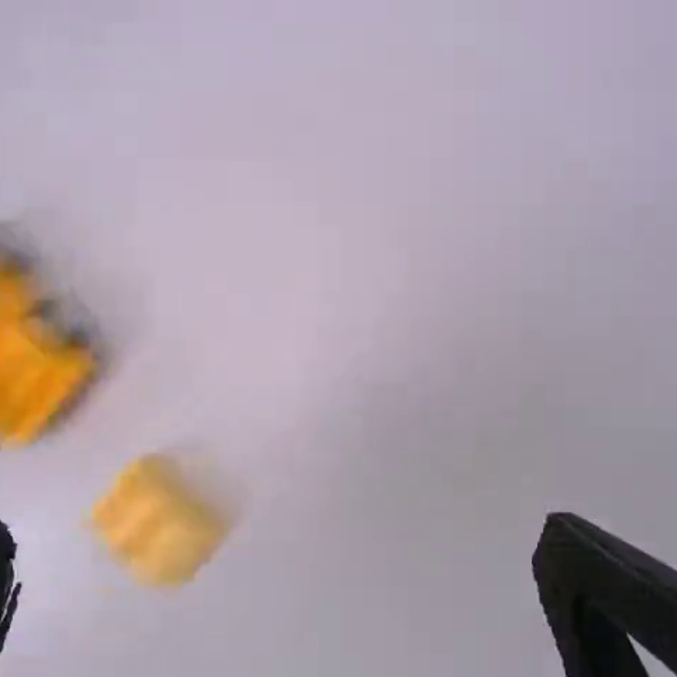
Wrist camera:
Looking down the gripper's axis, the fingertips are behind the curved yellow plastic block near x=161, y=529 by 3.7 in.
The side-to-side move that centers the gripper on the curved yellow plastic block near x=161, y=529 is 1.8 in to the left.
